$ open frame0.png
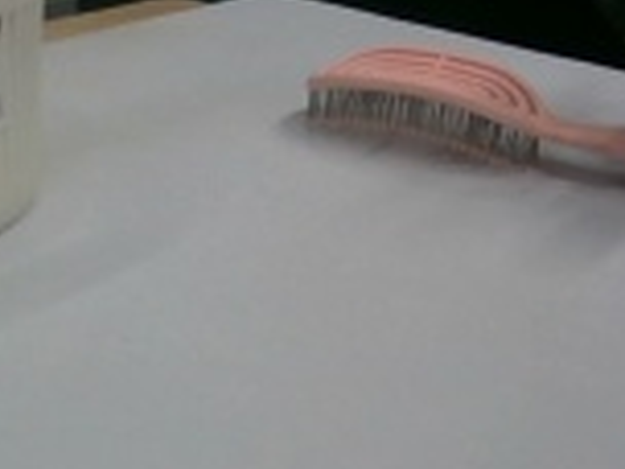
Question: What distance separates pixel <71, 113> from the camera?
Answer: It's about 465 millimetres away.

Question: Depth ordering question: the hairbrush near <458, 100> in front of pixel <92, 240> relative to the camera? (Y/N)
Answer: N

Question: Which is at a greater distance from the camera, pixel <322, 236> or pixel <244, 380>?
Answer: Looks like pixel <322, 236>.

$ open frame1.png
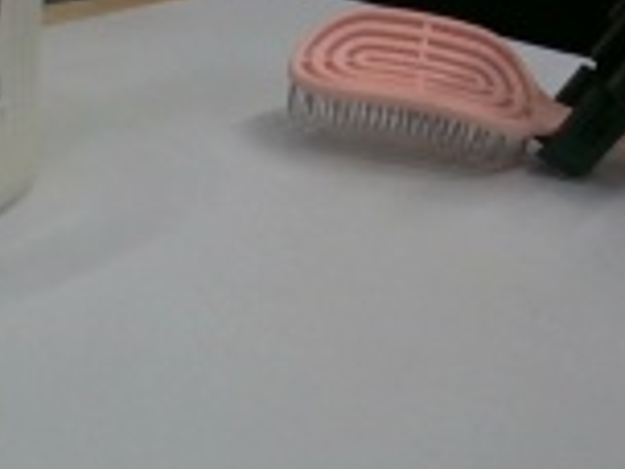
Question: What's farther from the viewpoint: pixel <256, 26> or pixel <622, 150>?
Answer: My answer is pixel <256, 26>.

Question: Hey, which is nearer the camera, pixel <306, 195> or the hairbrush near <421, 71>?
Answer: Pixel <306, 195> is the nearer one.

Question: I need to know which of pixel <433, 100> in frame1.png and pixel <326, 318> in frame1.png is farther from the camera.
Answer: Pixel <433, 100> in frame1.png sits farther back.

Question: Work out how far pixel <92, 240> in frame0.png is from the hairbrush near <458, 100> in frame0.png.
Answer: About 199 millimetres, straight-line.

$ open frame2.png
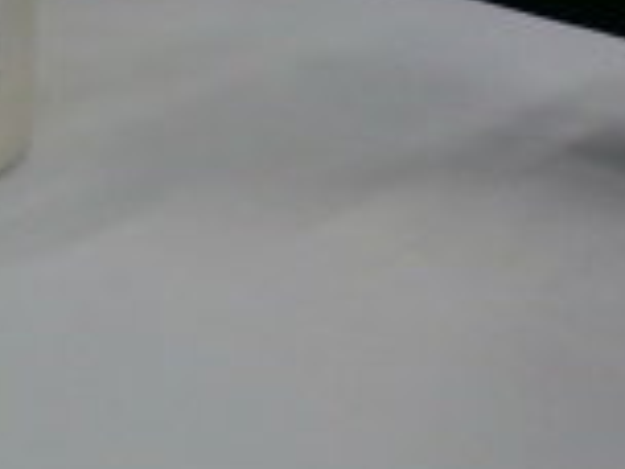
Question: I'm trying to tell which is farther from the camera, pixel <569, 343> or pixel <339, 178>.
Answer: Pixel <339, 178> is further.

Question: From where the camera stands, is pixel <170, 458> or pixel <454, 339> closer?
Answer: Pixel <170, 458>, it seems.

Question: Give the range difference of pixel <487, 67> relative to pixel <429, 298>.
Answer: Depth difference is 239 millimetres.

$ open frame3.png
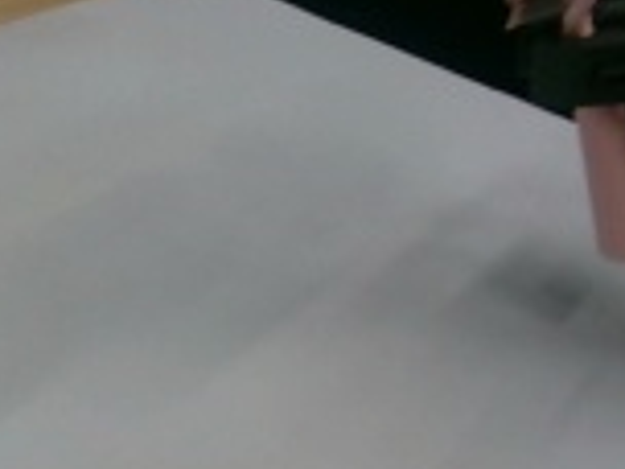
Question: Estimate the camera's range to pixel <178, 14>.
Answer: Depth: 629 millimetres.

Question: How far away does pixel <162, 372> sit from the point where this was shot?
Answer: It's roughly 328 millimetres from the lens.

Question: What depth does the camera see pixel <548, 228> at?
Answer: Its depth is about 491 millimetres.

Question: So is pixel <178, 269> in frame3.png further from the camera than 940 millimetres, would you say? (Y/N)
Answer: N

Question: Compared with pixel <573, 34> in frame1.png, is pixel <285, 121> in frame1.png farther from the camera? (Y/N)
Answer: N

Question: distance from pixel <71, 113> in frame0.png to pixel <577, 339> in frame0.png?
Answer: Looks like 279 millimetres.

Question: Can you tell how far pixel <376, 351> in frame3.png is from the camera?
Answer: About 371 millimetres.

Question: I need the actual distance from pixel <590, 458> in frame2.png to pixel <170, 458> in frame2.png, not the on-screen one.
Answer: Just about 111 millimetres.

